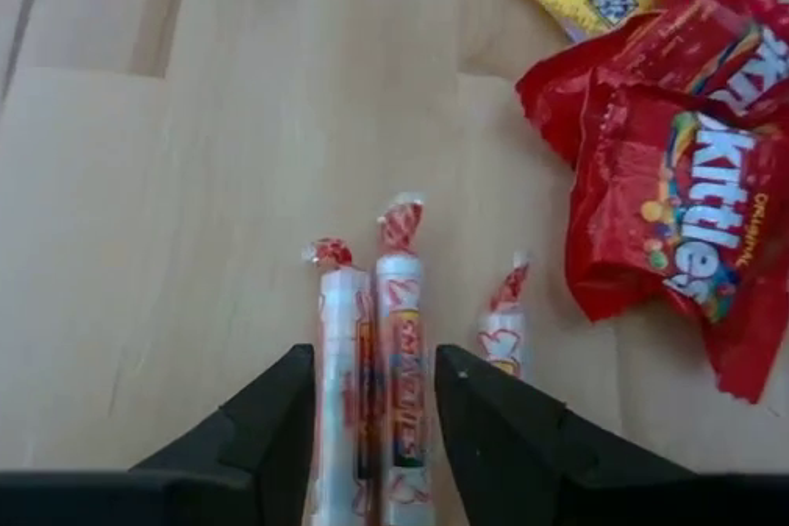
> How far forward, along the gripper's axis, is the red packet seen at <699, 192> from the tips of the jaws? [mm] Leave out the unit.
30
> Is the red packet seen at <699, 192> higher or lower than the gripper's aim point in the wrist camera, and by what distance? [mm] Leave out the unit. Count up as positive.
+32
> how far sideways is the red packet seen at <699, 192> from the tool tip
[mm] Leave out the unit. Count right as positive.
+83
